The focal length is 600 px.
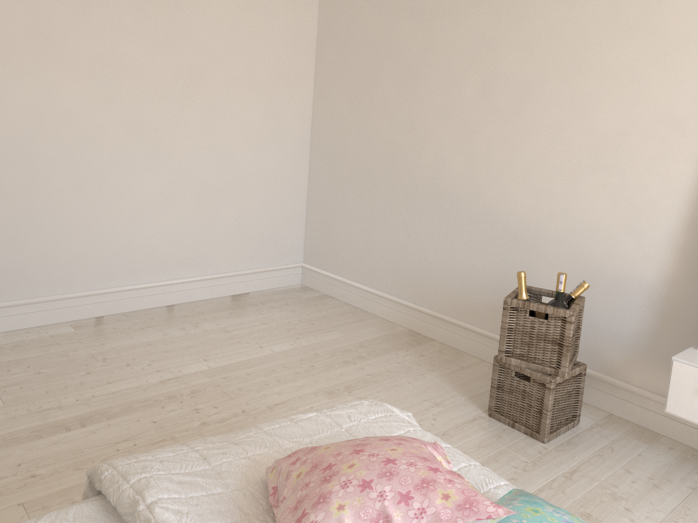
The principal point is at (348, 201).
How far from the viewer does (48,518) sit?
41.5 inches

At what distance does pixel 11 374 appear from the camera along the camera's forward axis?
263 cm

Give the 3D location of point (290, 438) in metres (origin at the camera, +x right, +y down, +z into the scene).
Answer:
(-0.13, 0.52, 1.32)

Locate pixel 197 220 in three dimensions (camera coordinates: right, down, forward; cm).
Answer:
(-94, 12, 374)

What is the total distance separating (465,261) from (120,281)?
1963mm

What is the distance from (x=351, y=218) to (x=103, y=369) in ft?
5.80

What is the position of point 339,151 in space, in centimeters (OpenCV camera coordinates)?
(-6, -33, 399)

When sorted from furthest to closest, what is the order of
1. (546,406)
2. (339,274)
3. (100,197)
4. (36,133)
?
(339,274), (100,197), (36,133), (546,406)

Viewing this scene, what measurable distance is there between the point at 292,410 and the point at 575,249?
1.46m

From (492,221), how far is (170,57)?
2.04 meters

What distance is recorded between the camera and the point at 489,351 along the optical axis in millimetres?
3135

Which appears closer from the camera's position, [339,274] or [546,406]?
[546,406]

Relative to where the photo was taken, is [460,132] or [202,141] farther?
[202,141]

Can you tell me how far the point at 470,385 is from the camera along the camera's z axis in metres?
2.85

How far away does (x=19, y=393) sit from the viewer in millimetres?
2463

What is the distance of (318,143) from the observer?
4.16m

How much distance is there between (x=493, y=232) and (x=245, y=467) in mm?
2174

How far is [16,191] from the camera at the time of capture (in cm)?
304

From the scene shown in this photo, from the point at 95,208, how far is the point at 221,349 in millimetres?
1068

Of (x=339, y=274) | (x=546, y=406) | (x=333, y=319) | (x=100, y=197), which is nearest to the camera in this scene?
(x=546, y=406)

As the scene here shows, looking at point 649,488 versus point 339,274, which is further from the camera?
point 339,274

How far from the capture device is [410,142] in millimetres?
3518

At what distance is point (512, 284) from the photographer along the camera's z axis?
3034 millimetres
